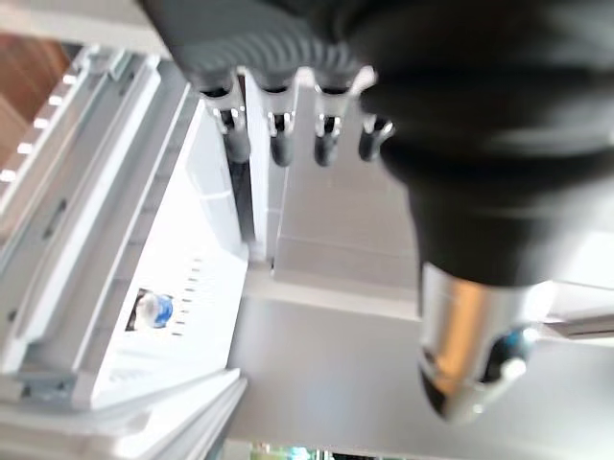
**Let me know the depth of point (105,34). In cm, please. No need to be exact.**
Maybe 13 cm.

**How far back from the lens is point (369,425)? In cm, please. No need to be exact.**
Somewhere near 68 cm.

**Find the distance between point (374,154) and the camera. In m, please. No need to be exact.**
Approximately 0.16 m.

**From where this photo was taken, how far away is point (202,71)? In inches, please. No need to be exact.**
Estimated at 3 in.

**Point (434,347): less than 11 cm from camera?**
yes

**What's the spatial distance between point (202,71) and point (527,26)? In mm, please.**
They're about 76 mm apart.

